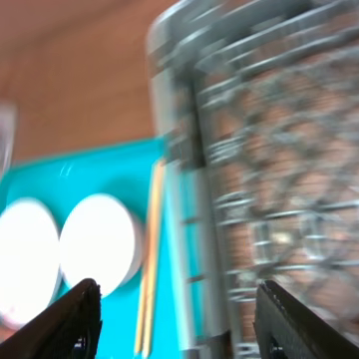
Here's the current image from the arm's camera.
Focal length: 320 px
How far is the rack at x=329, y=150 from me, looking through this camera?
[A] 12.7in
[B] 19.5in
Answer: [A]
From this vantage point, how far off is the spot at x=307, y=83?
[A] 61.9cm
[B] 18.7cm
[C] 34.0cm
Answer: [C]
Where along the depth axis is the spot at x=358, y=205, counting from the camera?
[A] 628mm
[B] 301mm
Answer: [B]
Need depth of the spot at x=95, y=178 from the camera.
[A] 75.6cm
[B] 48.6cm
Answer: [B]
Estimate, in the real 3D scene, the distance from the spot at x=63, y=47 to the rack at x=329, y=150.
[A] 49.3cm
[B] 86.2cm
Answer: [A]
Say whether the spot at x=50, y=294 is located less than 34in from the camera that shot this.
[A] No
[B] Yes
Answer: [B]
